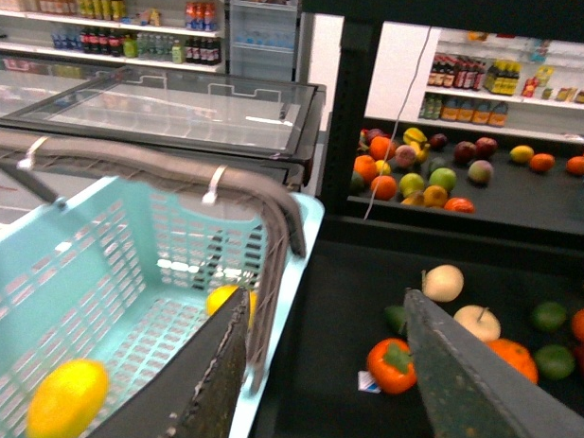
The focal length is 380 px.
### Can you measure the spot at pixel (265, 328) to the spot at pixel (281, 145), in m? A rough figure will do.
0.91 metres

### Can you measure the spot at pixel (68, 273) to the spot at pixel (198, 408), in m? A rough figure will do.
0.42 metres

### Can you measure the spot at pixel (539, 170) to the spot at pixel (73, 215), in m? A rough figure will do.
1.64 metres

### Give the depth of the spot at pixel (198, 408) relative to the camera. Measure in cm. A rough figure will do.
6 centimetres

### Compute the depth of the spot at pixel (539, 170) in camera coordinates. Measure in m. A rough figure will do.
1.49 metres

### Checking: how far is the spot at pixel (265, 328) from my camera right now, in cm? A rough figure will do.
24 centimetres

